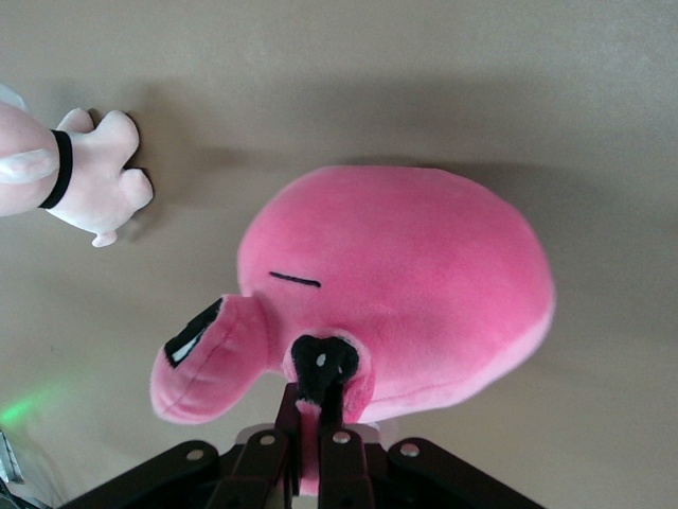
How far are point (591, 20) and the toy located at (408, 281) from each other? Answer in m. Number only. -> 0.192
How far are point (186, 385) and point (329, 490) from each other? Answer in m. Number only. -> 0.101
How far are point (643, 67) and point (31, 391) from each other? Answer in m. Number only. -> 0.984
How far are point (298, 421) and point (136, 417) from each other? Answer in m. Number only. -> 0.616
